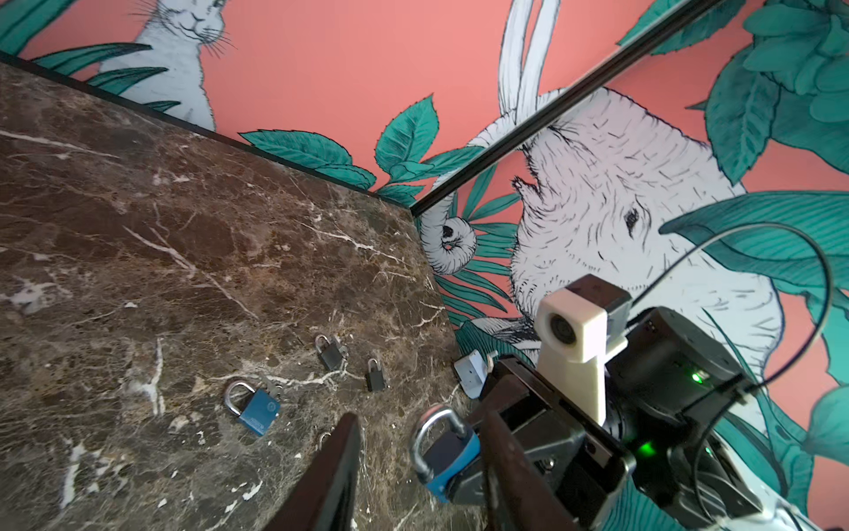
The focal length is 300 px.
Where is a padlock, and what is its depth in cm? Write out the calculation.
Position in the image: (452, 452)
Edge pixels: (420, 481), (460, 418)
Apparent size = sqrt((460 - 420)**2 + (481 - 418)**2) = 75 px
Physical size ~ 3.9 cm
Depth = focal length * physical size / apparent size = 300 * 3.9 / 75 = 15.6 cm
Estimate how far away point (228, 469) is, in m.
0.309
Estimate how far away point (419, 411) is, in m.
0.564
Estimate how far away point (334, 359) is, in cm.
45.8
